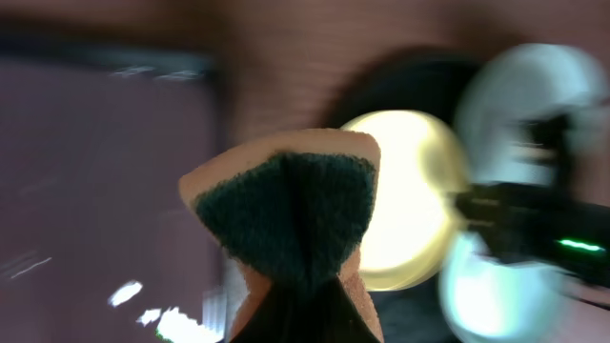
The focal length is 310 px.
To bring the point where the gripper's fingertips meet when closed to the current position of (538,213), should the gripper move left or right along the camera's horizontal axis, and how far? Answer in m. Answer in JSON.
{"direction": "right", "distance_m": 0.185}

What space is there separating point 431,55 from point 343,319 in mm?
335

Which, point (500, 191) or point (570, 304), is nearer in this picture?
point (500, 191)

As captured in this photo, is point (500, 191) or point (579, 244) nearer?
point (579, 244)

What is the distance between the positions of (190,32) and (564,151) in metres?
0.32

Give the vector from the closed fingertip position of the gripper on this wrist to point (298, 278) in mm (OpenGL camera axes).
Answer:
(-1, 6, 14)

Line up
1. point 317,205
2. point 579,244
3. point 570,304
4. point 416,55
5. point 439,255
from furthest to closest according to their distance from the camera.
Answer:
point 570,304 > point 439,255 > point 416,55 > point 579,244 > point 317,205

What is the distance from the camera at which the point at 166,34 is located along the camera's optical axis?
24.4 cm

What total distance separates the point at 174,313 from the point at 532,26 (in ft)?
1.69

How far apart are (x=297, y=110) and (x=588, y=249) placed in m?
0.24

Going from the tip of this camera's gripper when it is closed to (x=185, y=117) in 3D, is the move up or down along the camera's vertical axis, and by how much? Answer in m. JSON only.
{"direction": "up", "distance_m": 0.078}

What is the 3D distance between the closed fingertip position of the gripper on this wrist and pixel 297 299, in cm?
1.4

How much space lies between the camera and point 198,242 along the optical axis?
0.873 ft

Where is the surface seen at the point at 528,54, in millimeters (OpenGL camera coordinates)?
(249, 132, -345)

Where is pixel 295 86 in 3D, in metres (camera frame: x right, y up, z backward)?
(-0.011, 0.079, -0.286)

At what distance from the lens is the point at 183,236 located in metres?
0.26

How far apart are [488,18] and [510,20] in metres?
0.04

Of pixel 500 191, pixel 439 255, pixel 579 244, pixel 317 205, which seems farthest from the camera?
pixel 439 255

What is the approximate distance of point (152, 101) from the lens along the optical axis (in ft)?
0.80

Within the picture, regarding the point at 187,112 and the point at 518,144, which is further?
the point at 518,144

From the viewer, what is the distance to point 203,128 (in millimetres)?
258

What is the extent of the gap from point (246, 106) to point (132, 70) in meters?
0.09

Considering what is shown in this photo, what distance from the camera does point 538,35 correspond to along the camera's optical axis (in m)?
0.39

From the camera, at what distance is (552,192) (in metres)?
0.25

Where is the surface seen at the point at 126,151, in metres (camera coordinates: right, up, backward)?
(-0.142, 0.016, -0.241)

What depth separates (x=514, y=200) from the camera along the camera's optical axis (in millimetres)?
243

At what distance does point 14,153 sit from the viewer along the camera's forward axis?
8.52 inches
